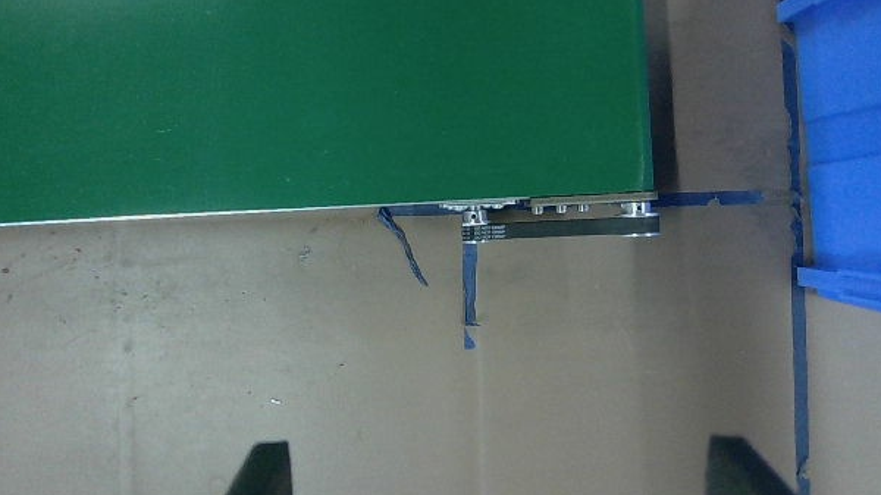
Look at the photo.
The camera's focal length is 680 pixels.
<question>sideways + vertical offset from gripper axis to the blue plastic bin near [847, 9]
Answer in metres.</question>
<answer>Move 0.238 m to the right and 0.151 m up.</answer>
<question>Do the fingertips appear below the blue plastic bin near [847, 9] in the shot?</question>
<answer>Yes.</answer>
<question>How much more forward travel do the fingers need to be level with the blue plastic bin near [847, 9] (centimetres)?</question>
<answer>Estimated 28.2 cm.</answer>
